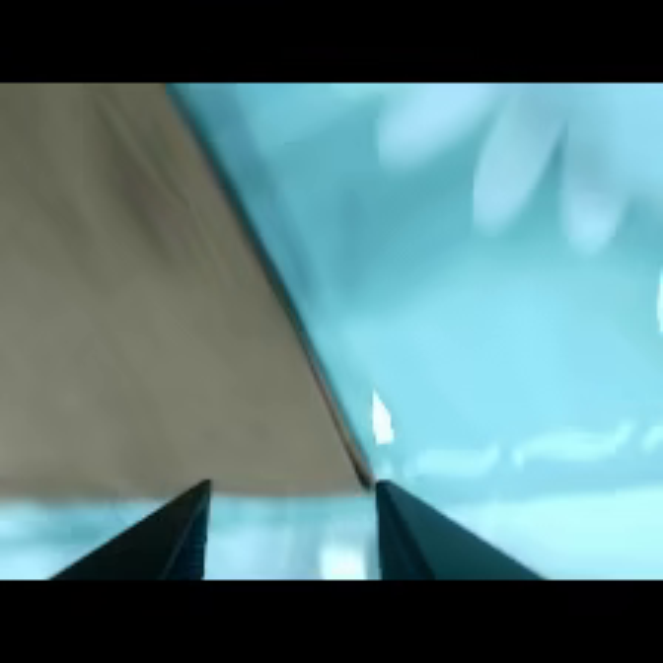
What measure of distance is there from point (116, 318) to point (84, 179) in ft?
0.17

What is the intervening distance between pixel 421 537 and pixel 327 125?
0.344 feet

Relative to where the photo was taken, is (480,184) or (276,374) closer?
(480,184)

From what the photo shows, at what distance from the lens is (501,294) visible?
0.18 metres

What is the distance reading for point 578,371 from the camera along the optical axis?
0.19 metres

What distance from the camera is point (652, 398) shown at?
185mm

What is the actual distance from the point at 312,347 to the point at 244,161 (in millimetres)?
63

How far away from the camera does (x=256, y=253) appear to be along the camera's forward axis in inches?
8.11

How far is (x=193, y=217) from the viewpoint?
20.7 centimetres

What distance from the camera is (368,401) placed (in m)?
0.23

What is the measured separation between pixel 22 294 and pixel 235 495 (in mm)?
117

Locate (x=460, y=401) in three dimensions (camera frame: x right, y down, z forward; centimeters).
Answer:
(5.3, 1.0, 21.0)

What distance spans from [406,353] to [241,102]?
0.284 feet

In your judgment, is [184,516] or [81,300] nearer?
[184,516]

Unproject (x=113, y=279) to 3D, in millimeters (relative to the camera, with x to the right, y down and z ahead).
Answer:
(-60, -31, 235)

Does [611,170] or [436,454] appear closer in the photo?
[611,170]

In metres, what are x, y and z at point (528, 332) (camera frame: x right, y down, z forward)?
(0.066, -0.010, 0.187)

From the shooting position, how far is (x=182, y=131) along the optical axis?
191 mm

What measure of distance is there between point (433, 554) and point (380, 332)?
79mm

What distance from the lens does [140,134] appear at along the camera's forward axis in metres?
0.20

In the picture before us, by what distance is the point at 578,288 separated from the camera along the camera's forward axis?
0.571ft
